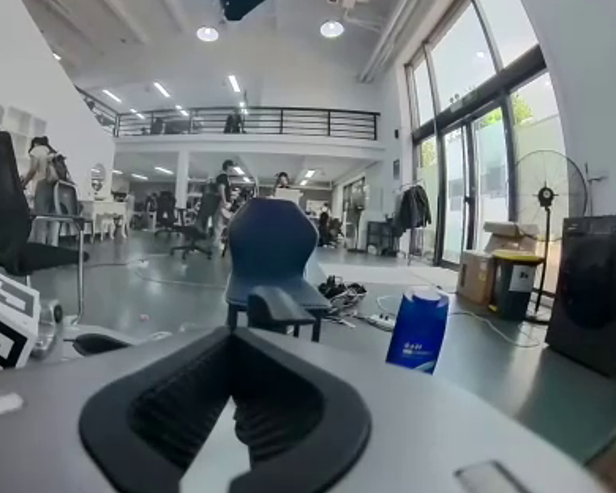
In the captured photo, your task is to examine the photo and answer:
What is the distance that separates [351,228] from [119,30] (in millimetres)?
8941

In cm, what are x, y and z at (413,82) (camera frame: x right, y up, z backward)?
(265.6, 360.2, -485.1)

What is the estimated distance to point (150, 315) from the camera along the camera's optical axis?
1422mm

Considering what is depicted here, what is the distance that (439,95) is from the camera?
4.045 metres

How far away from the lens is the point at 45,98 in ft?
5.293

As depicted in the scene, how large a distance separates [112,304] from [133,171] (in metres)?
7.039

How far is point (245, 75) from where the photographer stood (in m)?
5.576

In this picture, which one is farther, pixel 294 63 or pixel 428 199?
pixel 294 63

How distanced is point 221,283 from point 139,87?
7821 mm

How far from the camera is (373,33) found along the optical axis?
487.0cm

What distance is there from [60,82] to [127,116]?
173.56 inches

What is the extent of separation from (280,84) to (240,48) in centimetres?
158.8

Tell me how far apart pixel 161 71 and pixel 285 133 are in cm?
439.1

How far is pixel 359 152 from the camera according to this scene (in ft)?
20.028

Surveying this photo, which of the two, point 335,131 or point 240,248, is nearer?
point 240,248

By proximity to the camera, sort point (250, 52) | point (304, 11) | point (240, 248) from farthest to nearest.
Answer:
point (250, 52), point (304, 11), point (240, 248)

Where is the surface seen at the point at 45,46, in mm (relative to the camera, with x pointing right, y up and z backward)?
(-3523, 2863, -1268)

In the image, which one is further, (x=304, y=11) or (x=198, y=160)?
(x=198, y=160)

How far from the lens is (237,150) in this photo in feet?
18.926

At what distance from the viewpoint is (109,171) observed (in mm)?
3722

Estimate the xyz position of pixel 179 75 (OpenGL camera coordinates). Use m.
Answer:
(-3.559, 5.160, -5.252)

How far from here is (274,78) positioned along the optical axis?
570.5 cm

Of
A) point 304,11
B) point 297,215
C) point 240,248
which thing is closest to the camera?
point 240,248
